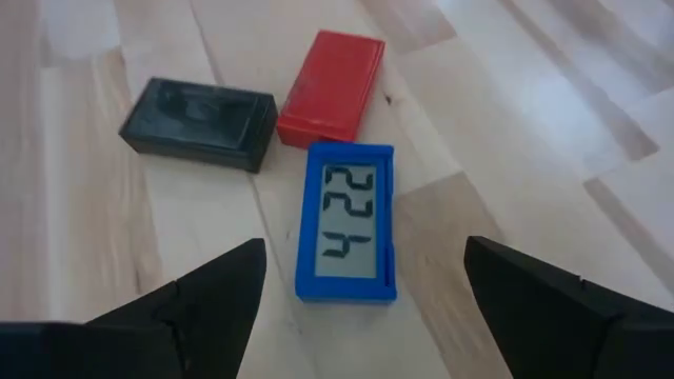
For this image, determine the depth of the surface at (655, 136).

15.8 centimetres.

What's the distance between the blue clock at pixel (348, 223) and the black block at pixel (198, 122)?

8.0 centimetres.

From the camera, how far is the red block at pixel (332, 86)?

15.8 centimetres.

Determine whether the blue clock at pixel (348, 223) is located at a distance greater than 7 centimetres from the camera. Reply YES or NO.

YES.

